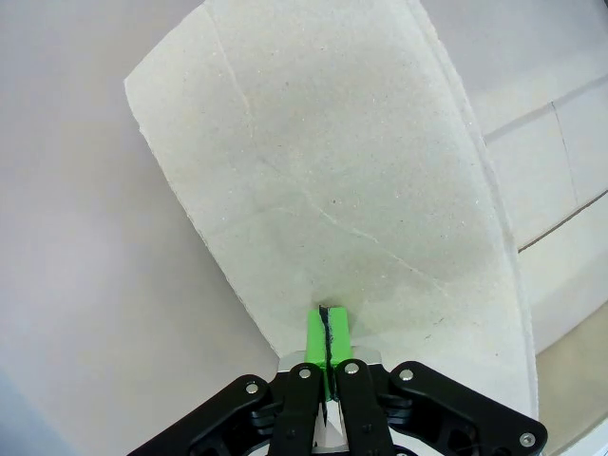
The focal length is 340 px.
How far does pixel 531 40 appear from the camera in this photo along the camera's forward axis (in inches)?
7.00

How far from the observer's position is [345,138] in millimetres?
118

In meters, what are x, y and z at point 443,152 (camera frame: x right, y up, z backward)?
(0.048, 0.028, -0.109)

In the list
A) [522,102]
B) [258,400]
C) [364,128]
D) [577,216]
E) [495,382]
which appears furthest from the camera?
[577,216]

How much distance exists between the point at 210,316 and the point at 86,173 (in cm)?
13.5

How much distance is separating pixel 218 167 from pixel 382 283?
84 millimetres

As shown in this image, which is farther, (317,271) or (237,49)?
(317,271)

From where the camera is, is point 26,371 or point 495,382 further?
point 26,371

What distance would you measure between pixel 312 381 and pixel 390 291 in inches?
2.23

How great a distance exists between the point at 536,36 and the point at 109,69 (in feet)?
0.971

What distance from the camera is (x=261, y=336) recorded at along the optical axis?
244mm

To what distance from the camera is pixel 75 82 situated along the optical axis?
18.2 cm

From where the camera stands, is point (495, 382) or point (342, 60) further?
point (495, 382)

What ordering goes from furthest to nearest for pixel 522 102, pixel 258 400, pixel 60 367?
pixel 60 367, pixel 522 102, pixel 258 400

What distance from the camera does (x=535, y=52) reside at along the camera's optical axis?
0.181 m

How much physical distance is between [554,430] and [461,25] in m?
0.310

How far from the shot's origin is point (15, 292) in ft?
0.754

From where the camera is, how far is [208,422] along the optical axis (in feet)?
0.267

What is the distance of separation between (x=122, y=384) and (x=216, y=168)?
0.778ft

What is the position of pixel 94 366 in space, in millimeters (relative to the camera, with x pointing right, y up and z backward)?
(-187, -120, -253)

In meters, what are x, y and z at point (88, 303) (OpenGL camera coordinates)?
(-0.170, -0.056, -0.233)

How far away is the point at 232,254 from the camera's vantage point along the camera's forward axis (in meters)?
0.156

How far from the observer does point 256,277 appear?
0.156 m
